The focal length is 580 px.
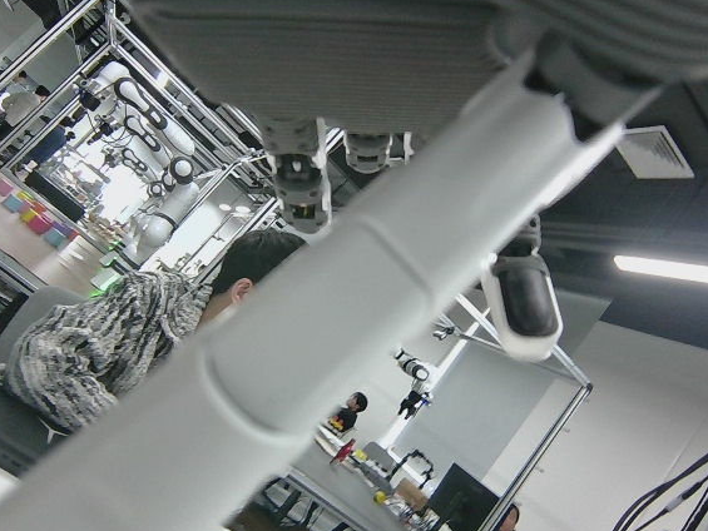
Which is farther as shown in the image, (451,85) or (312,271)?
(451,85)

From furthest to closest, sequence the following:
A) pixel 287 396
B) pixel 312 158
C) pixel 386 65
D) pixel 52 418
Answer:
pixel 52 418, pixel 312 158, pixel 386 65, pixel 287 396

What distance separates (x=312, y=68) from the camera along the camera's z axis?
8.3cm

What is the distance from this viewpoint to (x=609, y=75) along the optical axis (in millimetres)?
66

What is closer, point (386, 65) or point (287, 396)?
point (287, 396)

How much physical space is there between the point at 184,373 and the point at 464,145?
0.127 ft

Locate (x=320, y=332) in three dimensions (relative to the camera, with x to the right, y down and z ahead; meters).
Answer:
(-0.003, 0.007, 0.059)

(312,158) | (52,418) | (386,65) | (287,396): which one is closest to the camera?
(287,396)

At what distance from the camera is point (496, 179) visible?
0.06 meters

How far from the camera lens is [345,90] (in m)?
0.09

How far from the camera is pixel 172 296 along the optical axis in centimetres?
113.7

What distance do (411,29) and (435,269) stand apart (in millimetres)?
33

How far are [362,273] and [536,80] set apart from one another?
0.105 feet

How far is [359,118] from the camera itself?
0.310ft

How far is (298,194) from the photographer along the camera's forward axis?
186mm

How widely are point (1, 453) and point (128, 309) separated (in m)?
0.37

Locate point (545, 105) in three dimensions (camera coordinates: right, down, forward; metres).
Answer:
(0.022, -0.019, 0.067)

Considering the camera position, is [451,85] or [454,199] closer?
[454,199]

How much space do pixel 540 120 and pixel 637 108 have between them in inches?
0.53

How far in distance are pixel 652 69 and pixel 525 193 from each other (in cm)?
1.9

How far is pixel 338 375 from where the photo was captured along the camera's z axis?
0.06 m

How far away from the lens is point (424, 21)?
7.3cm

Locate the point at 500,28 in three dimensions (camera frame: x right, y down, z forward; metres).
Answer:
(0.018, -0.029, 0.072)
